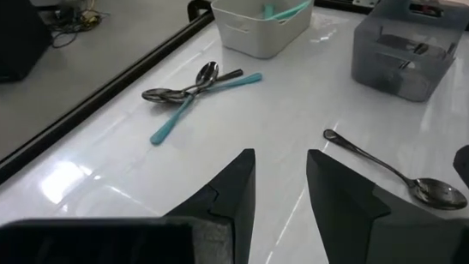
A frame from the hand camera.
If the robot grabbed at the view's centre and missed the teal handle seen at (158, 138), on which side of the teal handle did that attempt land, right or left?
right
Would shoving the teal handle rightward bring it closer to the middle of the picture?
yes
